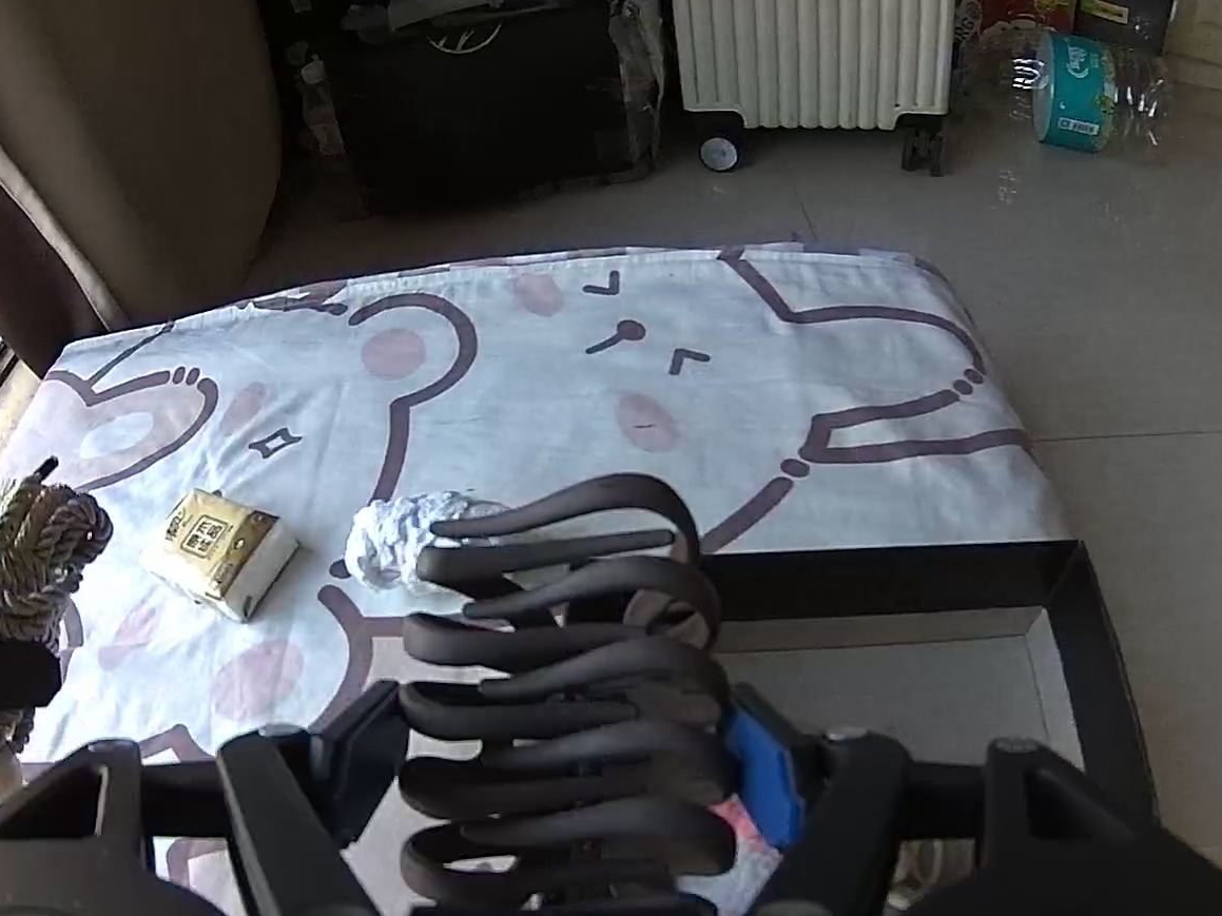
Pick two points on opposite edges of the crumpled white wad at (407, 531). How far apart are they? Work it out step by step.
Physical size ≈ 6.0 cm
Edge pixels: (356, 579), (453, 490)
Size in the image = √((453 − 356)² + (579 − 490)²) = 132 px
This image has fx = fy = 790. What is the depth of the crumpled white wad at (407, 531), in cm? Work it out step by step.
Distance from the camera = focal length × physical size ÷ size in the image = 790 × 6.0 ÷ 132 = 35.9 cm
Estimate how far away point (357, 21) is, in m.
0.813
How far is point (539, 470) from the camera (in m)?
0.403
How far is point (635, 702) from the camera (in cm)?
12.1
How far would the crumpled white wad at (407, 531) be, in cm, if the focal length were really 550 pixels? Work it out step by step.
Distance from the camera = focal length × physical size ÷ size in the image = 550 × 6.0 ÷ 132 = 25.0 cm
